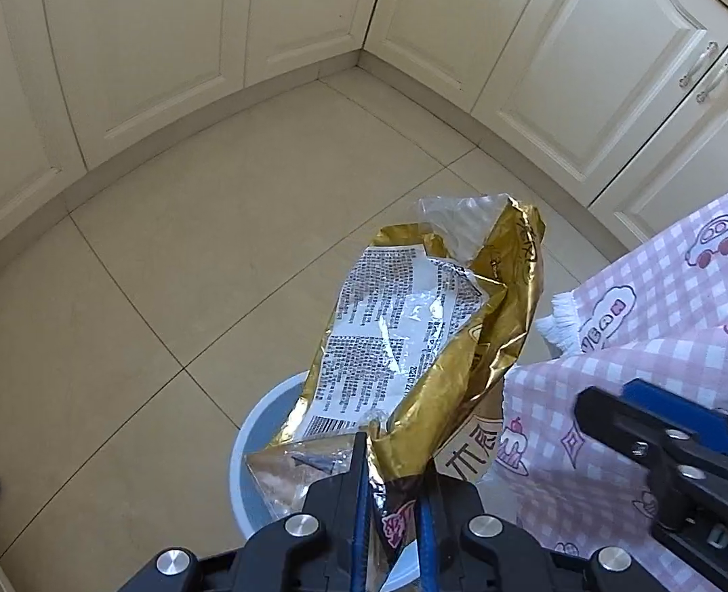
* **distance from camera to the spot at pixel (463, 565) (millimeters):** 63
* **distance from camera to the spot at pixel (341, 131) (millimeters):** 1040
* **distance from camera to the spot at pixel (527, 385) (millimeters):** 318
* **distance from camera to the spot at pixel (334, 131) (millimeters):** 1032
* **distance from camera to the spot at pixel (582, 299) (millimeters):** 417
